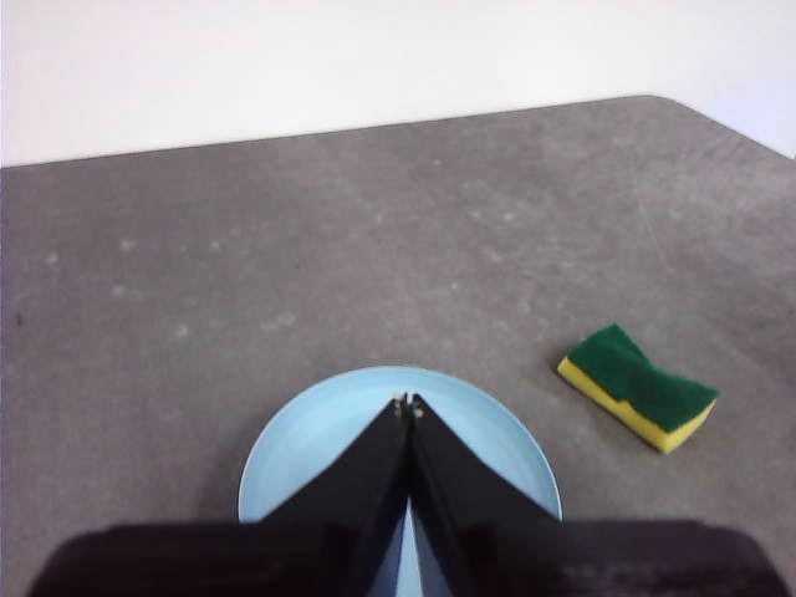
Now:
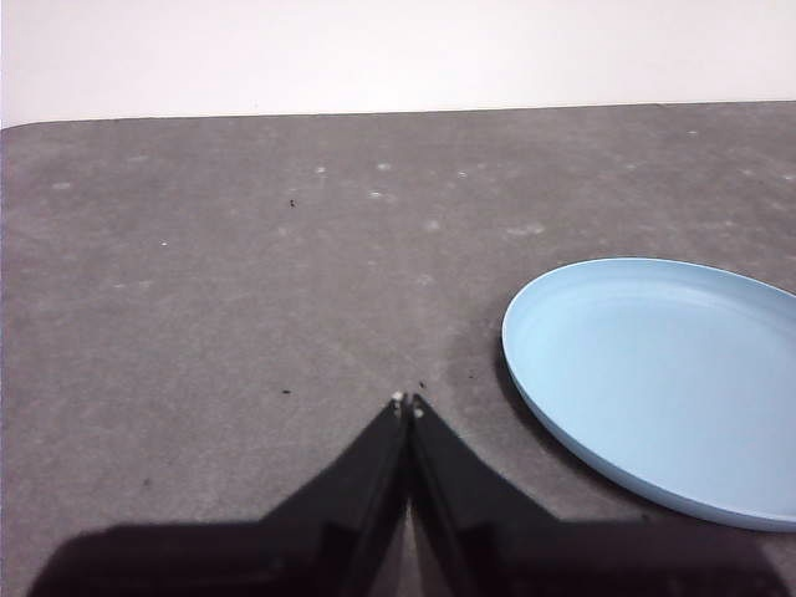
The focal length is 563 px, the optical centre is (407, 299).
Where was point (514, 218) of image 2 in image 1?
[266, 306]
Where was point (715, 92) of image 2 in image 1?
[458, 107]
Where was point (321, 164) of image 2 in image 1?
[53, 250]
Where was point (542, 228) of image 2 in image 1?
[293, 317]
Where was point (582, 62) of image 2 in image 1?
[332, 89]
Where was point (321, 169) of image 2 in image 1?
[53, 258]
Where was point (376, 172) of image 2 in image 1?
[118, 254]
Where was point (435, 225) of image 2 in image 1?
[186, 330]
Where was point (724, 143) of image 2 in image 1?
[460, 176]
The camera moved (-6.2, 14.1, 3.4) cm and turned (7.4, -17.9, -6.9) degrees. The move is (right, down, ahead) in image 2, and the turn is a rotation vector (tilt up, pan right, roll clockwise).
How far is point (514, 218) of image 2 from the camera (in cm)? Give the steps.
Match in image 1: (266, 306)
Lens distortion: small
With the camera's turn undone = (266, 306) rotated by (-7.4, 17.9, 6.9) degrees = (440, 372)
Disparity in y = 372 − 218 = 154 px
Pixels from centre = 372 − 299 = 73 px
Depth = (focal length × move down − pixels from centre × move ahead) / disparity = (563 × 14.1 − 73 × 3.4) / 154 = (7938.3 − 248.2) / 154 = 7690.1 / 154 = 49.9 cm
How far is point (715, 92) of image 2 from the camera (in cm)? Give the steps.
Match in image 1: (458, 107)
Lens distortion: small
With the camera's turn undone = (458, 107) rotated by (-7.4, 17.9, 6.9) degrees = (662, 191)
Disparity in y = 191 − 92 = 99 px
Pixels from centre = 191 − 299 = -108 px
Depth = (focal length × move down − pixels from centre × move ahead) / disparity = (563 × 14.1 − (-108) × 3.4) / 99 = (7938.3 − (-367.2)) / 99 = 8305.5 / 99 = 83.9 cm
